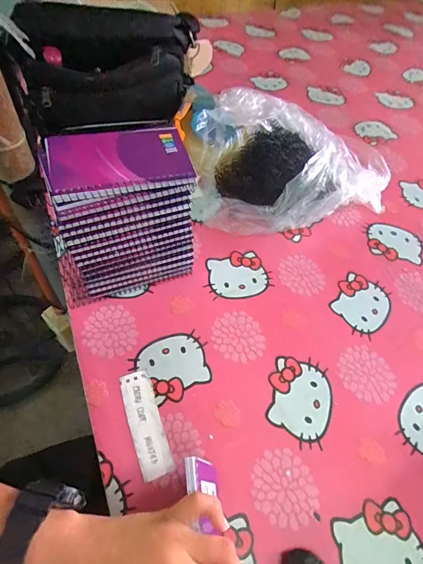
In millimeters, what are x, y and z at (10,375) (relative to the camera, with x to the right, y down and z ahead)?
(-680, 318, 1210)

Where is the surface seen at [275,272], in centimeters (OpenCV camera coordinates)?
(8.7, -1.3, 48.2)

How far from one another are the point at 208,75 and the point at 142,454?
28.87 inches

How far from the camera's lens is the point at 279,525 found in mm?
327

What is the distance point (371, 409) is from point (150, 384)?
0.797 feet

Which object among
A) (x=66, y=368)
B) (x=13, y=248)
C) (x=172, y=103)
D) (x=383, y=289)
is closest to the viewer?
(x=383, y=289)

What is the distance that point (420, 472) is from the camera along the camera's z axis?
14.06 inches

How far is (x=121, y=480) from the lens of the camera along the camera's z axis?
33.8 cm

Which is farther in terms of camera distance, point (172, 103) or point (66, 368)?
point (66, 368)

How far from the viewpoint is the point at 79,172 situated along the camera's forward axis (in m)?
0.398

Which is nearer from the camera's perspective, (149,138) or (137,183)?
(137,183)

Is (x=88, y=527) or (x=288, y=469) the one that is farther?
(x=288, y=469)

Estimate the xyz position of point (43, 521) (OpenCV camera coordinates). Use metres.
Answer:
(-0.113, 0.160, 0.239)

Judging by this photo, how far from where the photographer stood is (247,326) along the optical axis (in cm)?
43.5

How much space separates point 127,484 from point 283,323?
9.54 inches

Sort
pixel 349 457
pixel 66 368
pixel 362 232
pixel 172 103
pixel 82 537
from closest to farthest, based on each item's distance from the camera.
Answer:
pixel 82 537 → pixel 349 457 → pixel 362 232 → pixel 172 103 → pixel 66 368

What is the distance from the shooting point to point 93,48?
518 millimetres

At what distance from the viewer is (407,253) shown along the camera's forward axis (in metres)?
0.521

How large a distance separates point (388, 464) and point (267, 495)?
0.424 ft

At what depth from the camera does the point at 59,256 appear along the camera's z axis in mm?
357

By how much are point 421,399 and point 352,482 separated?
0.128m

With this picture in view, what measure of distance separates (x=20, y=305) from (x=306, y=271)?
1.106 metres

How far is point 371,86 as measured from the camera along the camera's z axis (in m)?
0.803
